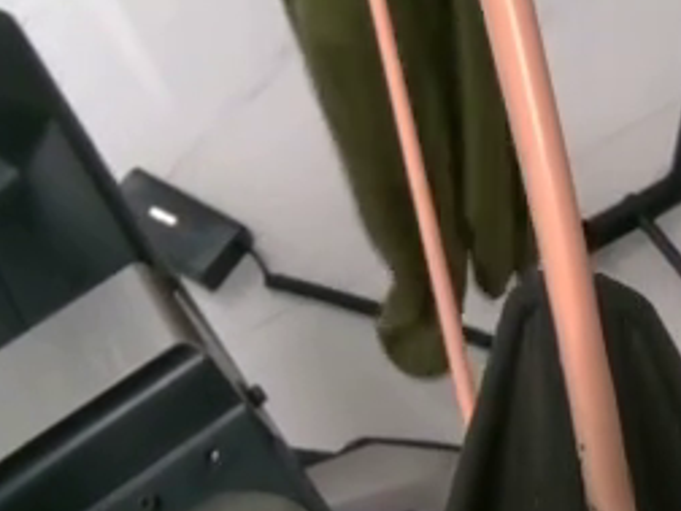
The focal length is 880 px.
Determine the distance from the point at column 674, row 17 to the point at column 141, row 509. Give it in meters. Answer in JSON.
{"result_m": 1.23}
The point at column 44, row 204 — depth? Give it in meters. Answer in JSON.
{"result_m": 0.47}
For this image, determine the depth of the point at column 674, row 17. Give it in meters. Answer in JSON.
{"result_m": 1.35}
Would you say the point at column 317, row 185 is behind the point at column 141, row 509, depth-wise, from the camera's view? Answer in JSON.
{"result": true}
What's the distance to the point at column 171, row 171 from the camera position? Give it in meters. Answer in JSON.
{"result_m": 1.37}
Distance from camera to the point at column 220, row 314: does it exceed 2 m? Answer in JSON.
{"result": false}
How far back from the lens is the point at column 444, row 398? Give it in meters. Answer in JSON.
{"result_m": 1.12}
